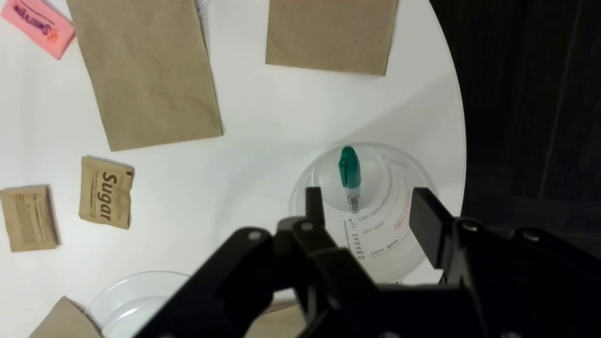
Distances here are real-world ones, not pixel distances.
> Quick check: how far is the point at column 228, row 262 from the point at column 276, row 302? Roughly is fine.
0.26 m
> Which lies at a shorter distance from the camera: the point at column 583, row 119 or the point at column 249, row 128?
the point at column 249, row 128
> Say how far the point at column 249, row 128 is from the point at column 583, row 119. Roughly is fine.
1.13 m
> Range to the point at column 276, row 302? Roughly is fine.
0.34 m
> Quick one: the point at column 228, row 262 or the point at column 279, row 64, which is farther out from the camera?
the point at column 279, row 64
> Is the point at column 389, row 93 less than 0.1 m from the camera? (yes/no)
no
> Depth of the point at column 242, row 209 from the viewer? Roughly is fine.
0.33 m
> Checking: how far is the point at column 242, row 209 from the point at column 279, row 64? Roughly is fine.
0.14 m
